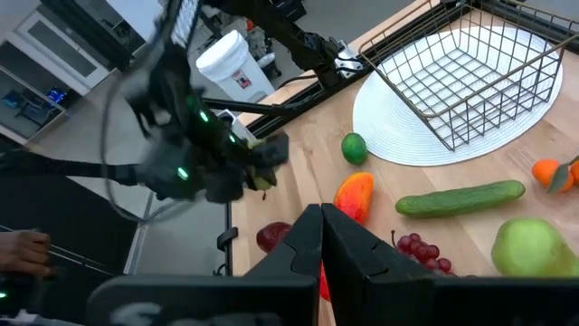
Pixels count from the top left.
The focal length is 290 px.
1. Would 'it's to the left of the dark-red fruit at (x=272, y=234)' be a correct hint for locating the green pear at (x=531, y=253) in this photo?
A) no
B) yes
A
2. If the dark-red fruit at (x=272, y=234) and the green pear at (x=531, y=253) swapped places, which one would move leftward in the picture, the green pear at (x=531, y=253) or the dark-red fruit at (x=272, y=234)?
A) the green pear
B) the dark-red fruit
A
